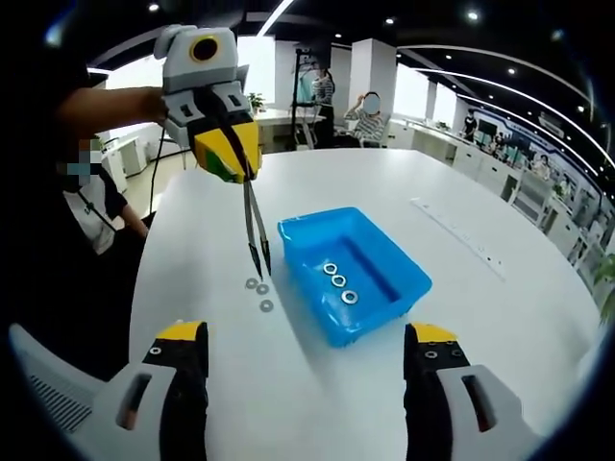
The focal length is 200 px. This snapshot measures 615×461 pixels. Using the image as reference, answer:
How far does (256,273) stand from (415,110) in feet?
18.404

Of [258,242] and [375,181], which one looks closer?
[258,242]

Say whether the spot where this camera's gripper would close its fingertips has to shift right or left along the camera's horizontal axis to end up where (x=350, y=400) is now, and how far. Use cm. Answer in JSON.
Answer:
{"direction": "right", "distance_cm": 3.4}

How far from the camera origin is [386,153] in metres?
0.812

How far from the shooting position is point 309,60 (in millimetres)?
1343

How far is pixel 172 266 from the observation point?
0.831ft

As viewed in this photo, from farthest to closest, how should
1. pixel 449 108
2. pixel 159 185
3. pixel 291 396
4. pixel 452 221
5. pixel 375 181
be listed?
pixel 449 108
pixel 159 185
pixel 375 181
pixel 452 221
pixel 291 396

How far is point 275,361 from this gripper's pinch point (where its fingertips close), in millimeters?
84

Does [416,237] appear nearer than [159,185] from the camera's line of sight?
Yes

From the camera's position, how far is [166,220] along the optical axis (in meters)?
0.346

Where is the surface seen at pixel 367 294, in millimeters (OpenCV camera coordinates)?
(72, 73, 234)

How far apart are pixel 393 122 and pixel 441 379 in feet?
11.681

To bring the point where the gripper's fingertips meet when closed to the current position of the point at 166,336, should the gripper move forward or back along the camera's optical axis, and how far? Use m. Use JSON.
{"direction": "back", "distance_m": 0.022}

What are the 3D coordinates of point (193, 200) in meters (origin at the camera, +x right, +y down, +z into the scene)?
(-0.264, -0.080, 0.411)

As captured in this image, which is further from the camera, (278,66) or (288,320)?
(278,66)

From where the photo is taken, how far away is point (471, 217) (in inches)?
16.27

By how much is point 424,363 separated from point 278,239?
26.5 centimetres

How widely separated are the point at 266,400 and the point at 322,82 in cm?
217.7

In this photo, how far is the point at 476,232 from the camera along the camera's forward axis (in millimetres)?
356

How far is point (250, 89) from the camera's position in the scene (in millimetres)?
3137

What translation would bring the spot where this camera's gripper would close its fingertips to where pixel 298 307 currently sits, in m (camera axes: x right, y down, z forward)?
(-0.016, 0.021, 0.096)

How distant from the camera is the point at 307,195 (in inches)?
17.07

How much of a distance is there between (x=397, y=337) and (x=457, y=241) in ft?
0.872

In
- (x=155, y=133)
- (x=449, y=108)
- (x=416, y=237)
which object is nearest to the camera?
(x=416, y=237)

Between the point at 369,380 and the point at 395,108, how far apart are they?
508.7 centimetres

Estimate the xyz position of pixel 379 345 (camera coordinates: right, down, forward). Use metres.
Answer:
(0.075, 0.117, 0.184)

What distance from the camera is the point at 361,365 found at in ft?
0.547
